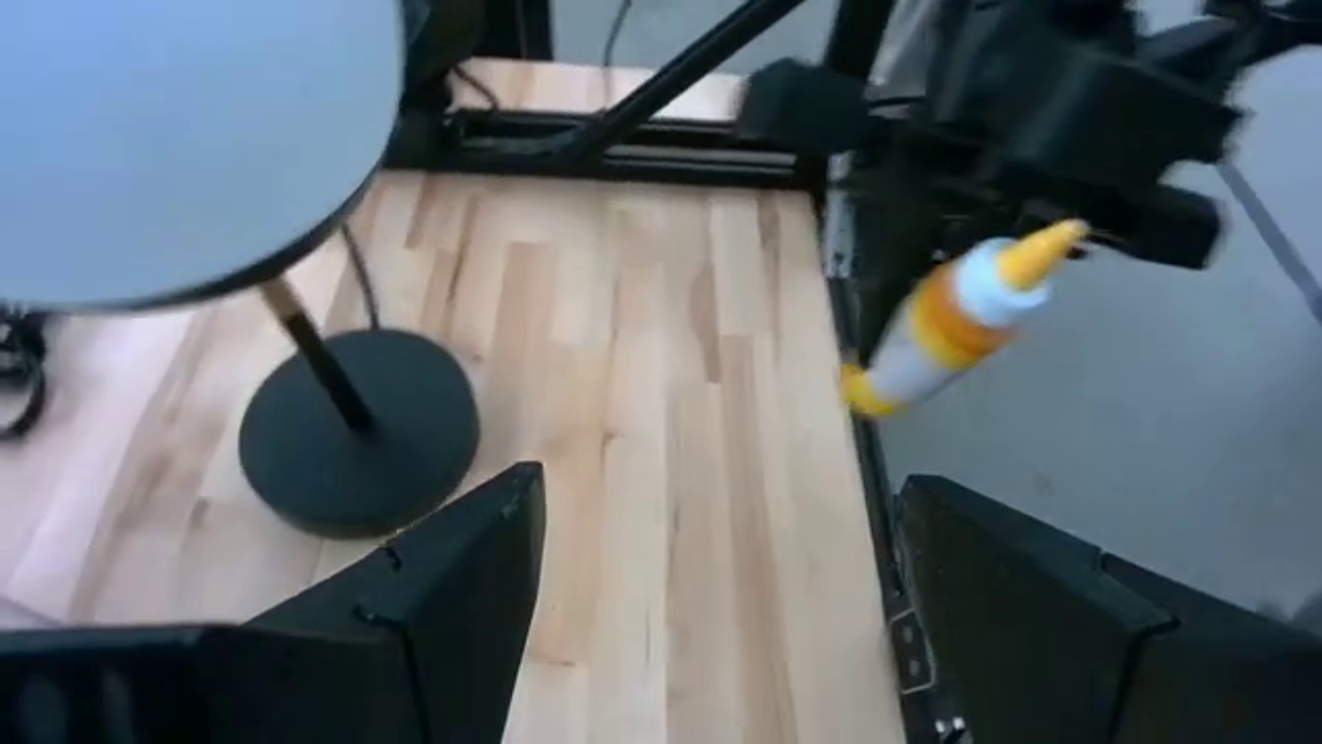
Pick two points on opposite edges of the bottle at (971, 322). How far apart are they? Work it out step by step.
Physical size ≈ 3.5 cm
Endpoints: (936, 269), (992, 353)
Size in the image = √((992 - 936)² + (353 - 269)²) = 101 px
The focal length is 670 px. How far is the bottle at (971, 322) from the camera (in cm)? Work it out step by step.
Depth = focal length × physical size / size in the image = 670 × 3.5 / 101 = 23.2 cm
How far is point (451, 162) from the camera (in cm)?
61.3
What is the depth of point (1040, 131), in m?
0.20
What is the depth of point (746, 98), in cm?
23.3
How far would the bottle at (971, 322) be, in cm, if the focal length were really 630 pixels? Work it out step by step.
Depth = focal length × physical size / size in the image = 630 × 3.5 / 101 = 21.8 cm
